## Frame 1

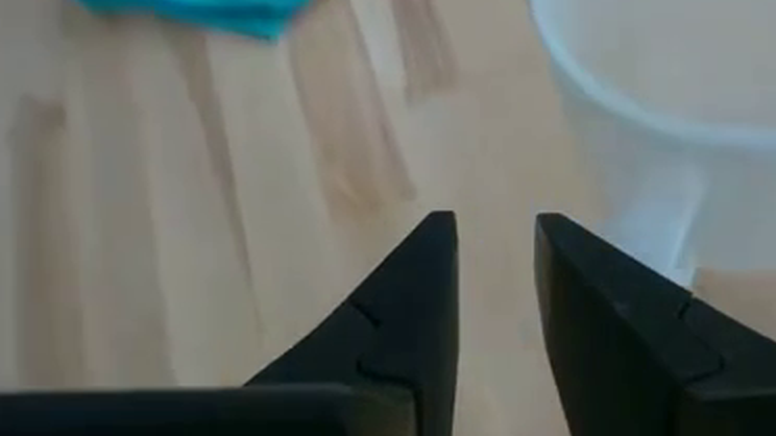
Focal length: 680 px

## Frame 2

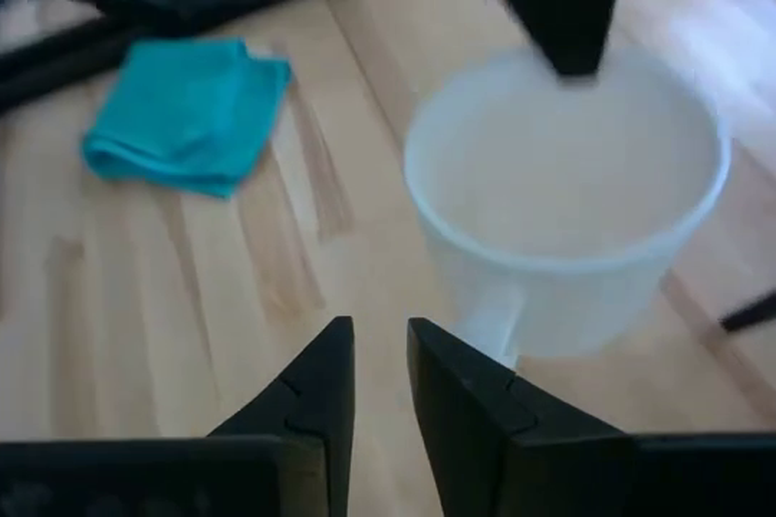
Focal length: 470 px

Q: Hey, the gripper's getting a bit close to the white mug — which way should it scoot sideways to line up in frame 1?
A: Right.
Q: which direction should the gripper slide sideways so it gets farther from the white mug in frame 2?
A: Left.
